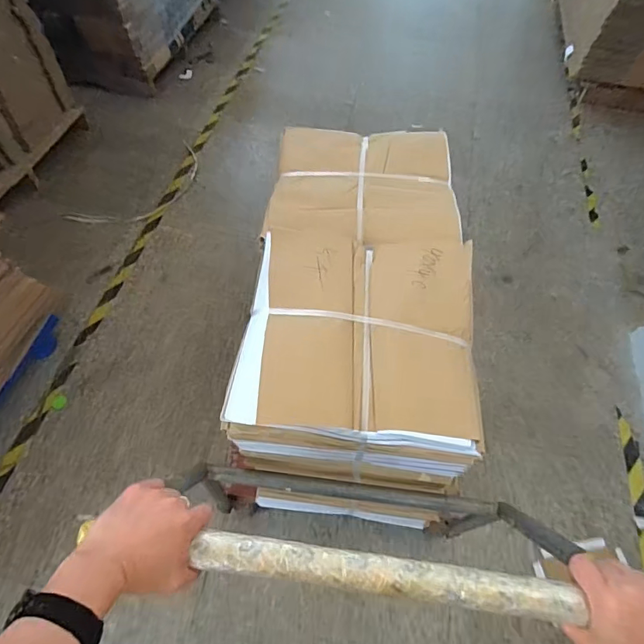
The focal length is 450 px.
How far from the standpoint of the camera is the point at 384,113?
2.360 meters

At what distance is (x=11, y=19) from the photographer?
1.756m

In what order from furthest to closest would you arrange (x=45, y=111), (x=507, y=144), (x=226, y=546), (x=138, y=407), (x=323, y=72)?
1. (x=323, y=72)
2. (x=507, y=144)
3. (x=45, y=111)
4. (x=138, y=407)
5. (x=226, y=546)

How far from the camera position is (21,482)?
1.254m

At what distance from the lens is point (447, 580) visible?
0.432 metres

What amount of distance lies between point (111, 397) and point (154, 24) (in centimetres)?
193.2

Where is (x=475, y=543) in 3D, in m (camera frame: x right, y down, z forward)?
(0.420, 0.603, 1.210)

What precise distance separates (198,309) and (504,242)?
1299mm

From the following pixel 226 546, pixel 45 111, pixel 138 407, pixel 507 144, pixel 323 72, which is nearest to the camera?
pixel 226 546

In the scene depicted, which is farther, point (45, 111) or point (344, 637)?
point (45, 111)

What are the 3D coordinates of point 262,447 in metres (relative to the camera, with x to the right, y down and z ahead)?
(-0.103, 0.215, 0.765)

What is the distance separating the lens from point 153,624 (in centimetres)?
109.0

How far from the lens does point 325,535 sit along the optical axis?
4.021 feet

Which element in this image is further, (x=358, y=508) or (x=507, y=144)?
(x=507, y=144)

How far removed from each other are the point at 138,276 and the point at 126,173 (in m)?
0.777

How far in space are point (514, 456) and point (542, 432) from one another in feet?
0.549

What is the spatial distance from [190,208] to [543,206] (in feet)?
5.152

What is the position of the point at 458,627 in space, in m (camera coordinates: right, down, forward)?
(0.348, 0.780, 1.132)

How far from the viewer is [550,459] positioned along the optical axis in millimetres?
1404

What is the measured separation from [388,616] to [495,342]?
0.973 metres

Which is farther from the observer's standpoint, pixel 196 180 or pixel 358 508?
pixel 196 180

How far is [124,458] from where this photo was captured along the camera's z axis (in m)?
1.317

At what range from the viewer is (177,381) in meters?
1.453
